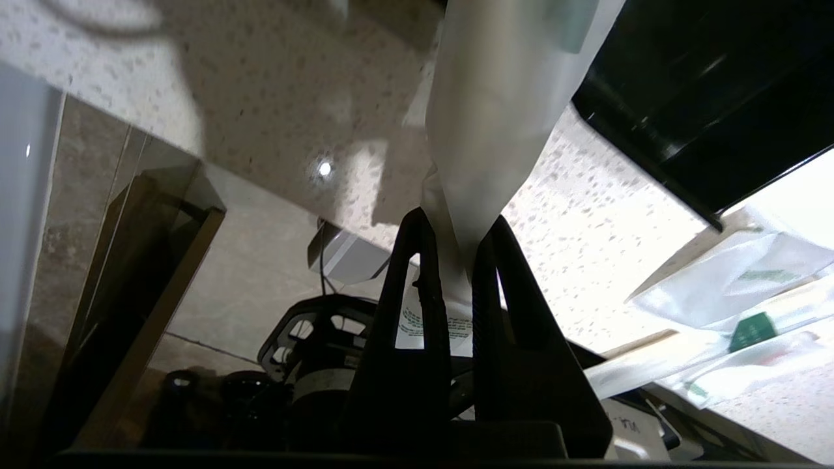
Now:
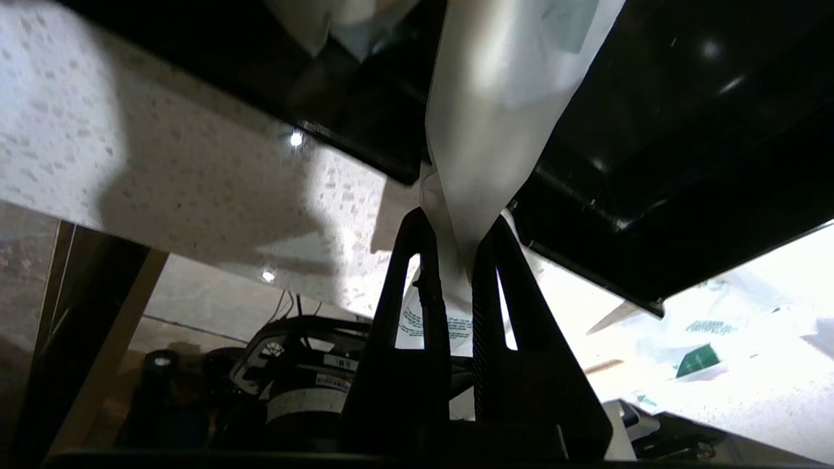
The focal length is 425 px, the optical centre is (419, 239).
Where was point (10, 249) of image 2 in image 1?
[59, 235]
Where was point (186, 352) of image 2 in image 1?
[205, 375]
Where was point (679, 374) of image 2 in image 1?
[732, 347]
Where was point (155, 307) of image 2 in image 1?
[179, 325]
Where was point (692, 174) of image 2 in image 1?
[747, 92]
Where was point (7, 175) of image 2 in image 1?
[92, 71]
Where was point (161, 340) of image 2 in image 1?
[183, 360]
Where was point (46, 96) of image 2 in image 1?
out of view
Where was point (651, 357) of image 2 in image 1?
[703, 315]
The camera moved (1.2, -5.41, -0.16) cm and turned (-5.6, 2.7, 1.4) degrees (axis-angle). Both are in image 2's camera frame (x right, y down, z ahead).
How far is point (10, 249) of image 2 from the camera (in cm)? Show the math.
Same point in image 1: (59, 235)
Lens distortion: small
Corrected for the turn = (59, 235) rotated by (5.6, -2.7, -1.4) degrees = (21, 202)
Shift in y = 202 - 249 = -47 px
Pixels from centre = 202 - 239 = -37 px
Depth = (focal length × move down - pixels from centre × move ahead) / shift = (425 × (-5.41) - (-37) × (-0.16)) / (-47) = (-2299.25 - 5.92) / (-47) = -2305.17 / (-47) = 49.0 cm
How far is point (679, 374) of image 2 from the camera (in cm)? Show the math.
Same point in image 1: (732, 347)
Lens distortion: small
Corrected for the turn = (732, 347) rotated by (5.6, -2.7, -1.4) degrees = (699, 294)
Shift in y = 294 - 374 = -80 px
Pixels from centre = 294 - 239 = 55 px
Depth = (focal length × move down - pixels from centre × move ahead) / shift = (425 × (-5.41) - 55 × (-0.16)) / (-80) = (-2299.25 - (-8.8)) / (-80) = -2290.45 / (-80) = 28.6 cm
